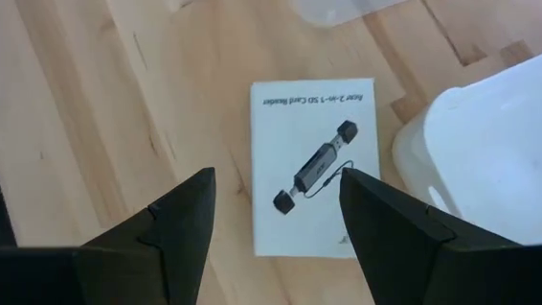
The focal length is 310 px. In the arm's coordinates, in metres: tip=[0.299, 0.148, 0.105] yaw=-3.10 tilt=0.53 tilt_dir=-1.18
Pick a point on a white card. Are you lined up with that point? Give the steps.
White card: at (313, 179)
Going straight down, the gripper lands at: (299, 181)
Offset right in the picture ≈ 0.009 m
Offset up in the picture ≈ 0.001 m
Picture right, in the arm's axes = (cos(yaw), sin(yaw)) = (cos(-3.10), sin(-3.10)) = (-0.999, -0.042)
Picture up, in the arm's axes = (-sin(yaw), cos(yaw)) = (0.042, -0.999)
Move = offset right × picture right + offset up × picture up = 0.009 × (-0.999, -0.042) + 0.001 × (0.042, -0.999) = (-0.009, -0.001) m
New position = tip + move = (0.299, 0.148) + (-0.009, -0.001) = (0.290, 0.147) m
Distance to move = √((-0.009)² + (-0.001)²) = 0.009 m
Lined up (within 0.02 m)? 0.009 < 0.02, so yes
